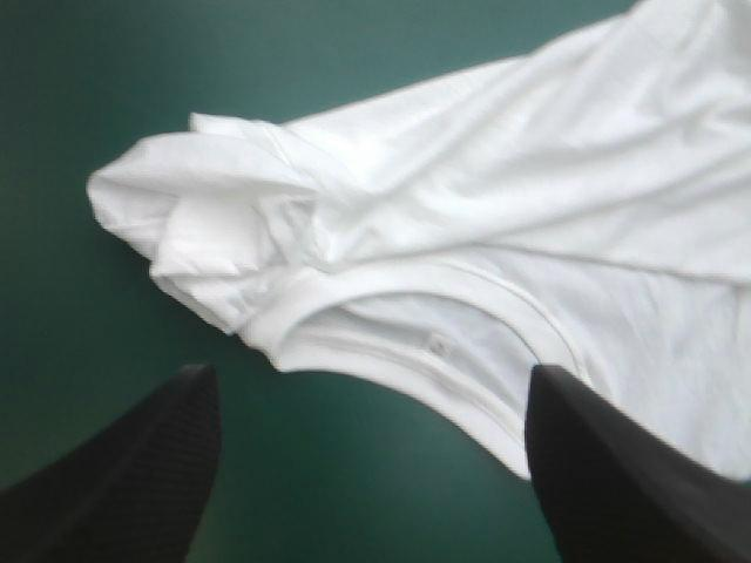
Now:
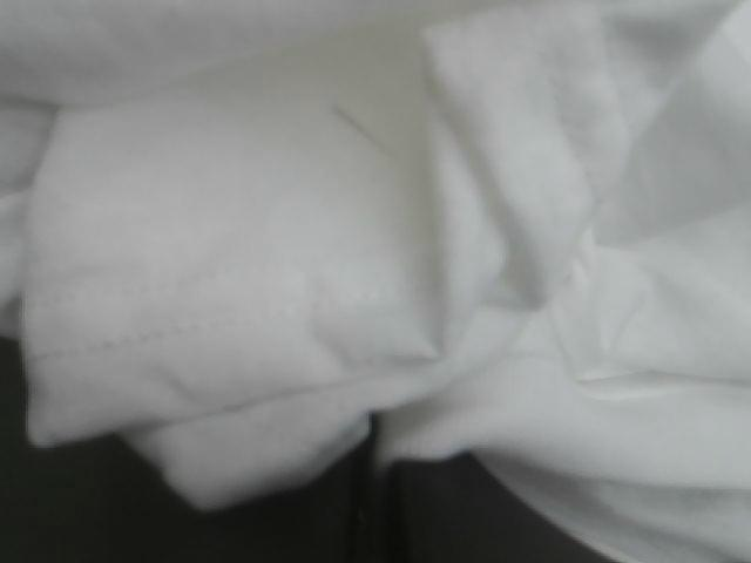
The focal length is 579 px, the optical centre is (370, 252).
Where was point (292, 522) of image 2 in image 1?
on the gripper
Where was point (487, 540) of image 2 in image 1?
on the gripper
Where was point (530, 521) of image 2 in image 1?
on the gripper
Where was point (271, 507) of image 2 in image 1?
on the gripper
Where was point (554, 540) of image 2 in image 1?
on the gripper
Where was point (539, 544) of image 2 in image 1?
on the gripper
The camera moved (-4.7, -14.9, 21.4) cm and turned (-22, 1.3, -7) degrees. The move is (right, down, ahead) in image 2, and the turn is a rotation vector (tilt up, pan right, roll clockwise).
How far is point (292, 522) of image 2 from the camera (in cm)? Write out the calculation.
Same point in image 1: it moves with the camera, so can't triangulate
Estimated depth: about 6.5 cm
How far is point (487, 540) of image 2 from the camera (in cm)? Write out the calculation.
Same point in image 1: it moves with the camera, so can't triangulate
Estimated depth: about 6.2 cm
